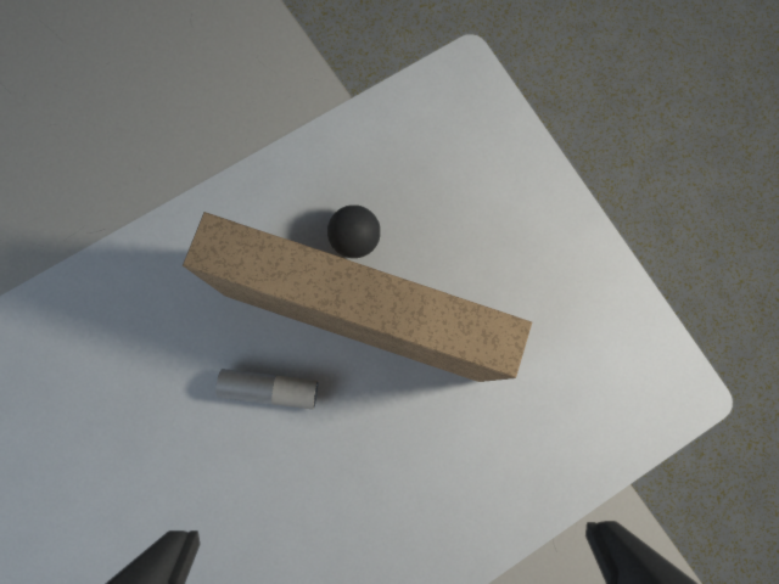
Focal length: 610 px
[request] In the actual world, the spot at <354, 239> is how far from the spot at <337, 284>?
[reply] 0.089 metres
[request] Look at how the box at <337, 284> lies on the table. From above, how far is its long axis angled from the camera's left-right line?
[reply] 18°
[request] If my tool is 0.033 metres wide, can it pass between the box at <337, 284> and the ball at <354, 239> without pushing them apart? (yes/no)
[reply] no
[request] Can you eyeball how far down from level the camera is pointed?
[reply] 80°
